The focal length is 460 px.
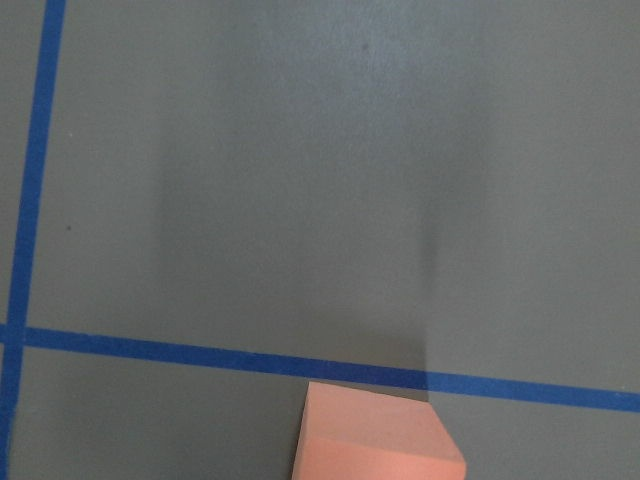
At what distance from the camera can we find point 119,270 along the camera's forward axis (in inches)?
8.97

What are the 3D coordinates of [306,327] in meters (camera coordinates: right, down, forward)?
(-0.007, 0.045, 0.230)

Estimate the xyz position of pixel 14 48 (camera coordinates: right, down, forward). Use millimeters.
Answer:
(-150, -93, 224)

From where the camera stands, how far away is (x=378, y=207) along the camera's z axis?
229 mm

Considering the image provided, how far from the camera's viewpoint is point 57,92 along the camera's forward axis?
0.739 ft

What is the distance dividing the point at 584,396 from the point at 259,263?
17.8cm

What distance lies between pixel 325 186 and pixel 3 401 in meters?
0.19

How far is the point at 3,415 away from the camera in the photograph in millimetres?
229

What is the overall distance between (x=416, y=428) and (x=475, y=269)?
0.08 m

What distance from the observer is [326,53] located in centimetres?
22.7

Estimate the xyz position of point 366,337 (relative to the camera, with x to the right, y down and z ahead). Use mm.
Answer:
(23, 50, 231)

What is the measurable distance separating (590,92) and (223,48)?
0.18 metres

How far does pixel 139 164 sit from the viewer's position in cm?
22.7

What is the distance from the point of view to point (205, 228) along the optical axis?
0.748 ft

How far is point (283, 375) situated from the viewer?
0.757ft

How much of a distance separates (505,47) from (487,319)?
0.446 ft

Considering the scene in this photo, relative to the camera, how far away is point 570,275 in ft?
0.76

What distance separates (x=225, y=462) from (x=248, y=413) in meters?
0.03
